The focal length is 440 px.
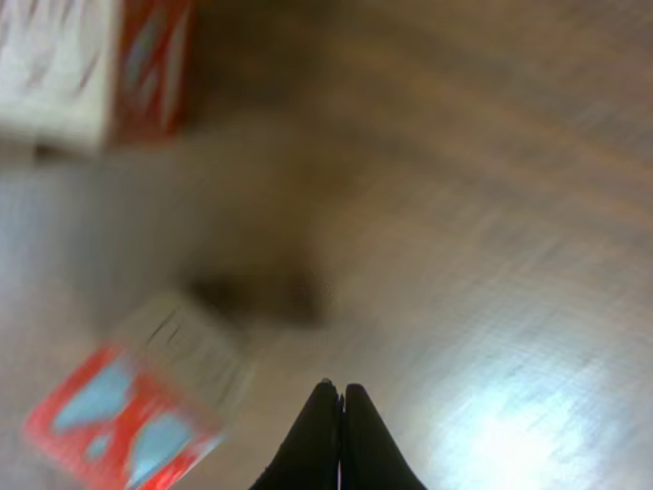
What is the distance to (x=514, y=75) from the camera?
0.09m

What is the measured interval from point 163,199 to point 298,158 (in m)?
0.03

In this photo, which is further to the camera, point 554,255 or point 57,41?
point 554,255

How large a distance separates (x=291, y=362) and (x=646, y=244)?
0.09 meters

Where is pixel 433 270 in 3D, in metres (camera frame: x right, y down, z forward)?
(0.026, 0.006, 0.106)

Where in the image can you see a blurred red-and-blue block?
(129, 399)

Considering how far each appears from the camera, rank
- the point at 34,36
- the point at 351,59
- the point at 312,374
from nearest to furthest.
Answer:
the point at 34,36
the point at 351,59
the point at 312,374

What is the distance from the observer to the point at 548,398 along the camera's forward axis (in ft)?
0.37

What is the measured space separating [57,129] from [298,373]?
7.7 centimetres

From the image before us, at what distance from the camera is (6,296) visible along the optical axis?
0.371 ft

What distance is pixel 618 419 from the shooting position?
0.376 ft

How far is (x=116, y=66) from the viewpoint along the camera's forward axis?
0.226ft

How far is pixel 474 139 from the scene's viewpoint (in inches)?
3.84

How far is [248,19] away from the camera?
0.09 m

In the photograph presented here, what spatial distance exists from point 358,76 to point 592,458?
118 mm

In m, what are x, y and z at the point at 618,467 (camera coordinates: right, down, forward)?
(0.080, 0.061, 0.119)

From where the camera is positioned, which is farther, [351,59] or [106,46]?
[351,59]

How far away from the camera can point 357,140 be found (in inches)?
3.89
